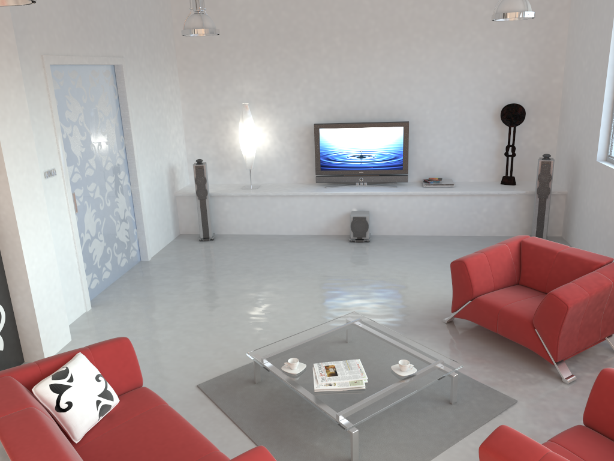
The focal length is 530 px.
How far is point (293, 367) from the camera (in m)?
3.761
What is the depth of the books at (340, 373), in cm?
368.8
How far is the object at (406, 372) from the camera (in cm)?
371.8
